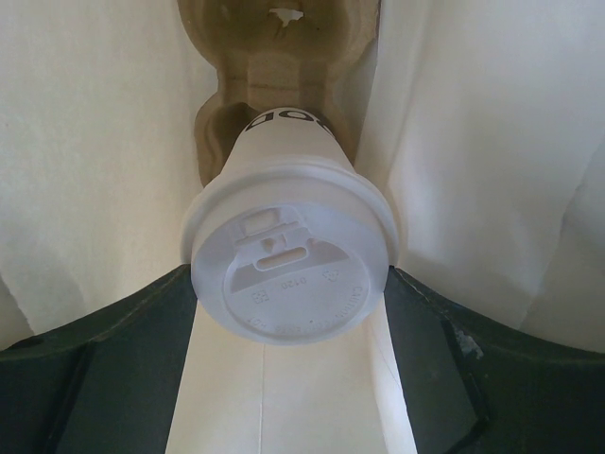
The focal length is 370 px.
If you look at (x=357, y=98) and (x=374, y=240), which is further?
(x=357, y=98)

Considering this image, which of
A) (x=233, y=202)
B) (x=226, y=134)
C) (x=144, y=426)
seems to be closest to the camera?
(x=144, y=426)

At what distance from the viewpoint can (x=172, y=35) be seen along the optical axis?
0.654ft

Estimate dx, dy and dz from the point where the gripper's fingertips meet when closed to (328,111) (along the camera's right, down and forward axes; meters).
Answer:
(0.021, -0.089, 0.070)

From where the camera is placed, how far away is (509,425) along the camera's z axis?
0.213 feet

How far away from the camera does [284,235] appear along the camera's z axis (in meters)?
0.128

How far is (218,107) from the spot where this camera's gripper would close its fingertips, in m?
0.119

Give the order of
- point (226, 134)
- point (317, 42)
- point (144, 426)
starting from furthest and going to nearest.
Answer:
1. point (226, 134)
2. point (317, 42)
3. point (144, 426)

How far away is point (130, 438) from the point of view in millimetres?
88

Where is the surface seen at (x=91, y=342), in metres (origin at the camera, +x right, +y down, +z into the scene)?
(-0.040, 0.022, 0.073)

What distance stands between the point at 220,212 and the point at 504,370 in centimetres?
9.4

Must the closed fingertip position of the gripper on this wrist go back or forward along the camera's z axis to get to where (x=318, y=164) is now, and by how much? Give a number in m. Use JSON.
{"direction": "back", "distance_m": 0.020}

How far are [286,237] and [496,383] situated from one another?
0.255 feet

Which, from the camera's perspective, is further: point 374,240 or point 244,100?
point 244,100

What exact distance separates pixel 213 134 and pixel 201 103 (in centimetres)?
2.0

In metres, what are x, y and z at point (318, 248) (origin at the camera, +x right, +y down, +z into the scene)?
(0.008, 0.006, 0.132)

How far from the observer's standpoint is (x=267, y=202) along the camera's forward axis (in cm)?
12.2

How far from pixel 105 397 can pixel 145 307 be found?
0.026m

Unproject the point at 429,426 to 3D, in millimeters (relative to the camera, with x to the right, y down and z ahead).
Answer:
(37, 53, 100)

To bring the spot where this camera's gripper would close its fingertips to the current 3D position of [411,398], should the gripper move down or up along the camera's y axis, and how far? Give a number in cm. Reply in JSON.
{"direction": "down", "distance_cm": 3.5}

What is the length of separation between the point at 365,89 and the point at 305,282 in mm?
129

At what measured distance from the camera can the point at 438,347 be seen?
9.4 cm

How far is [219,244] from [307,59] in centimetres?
13.1

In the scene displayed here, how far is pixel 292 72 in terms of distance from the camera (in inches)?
8.18

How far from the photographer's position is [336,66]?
207 millimetres

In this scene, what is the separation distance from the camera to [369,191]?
5.25 inches
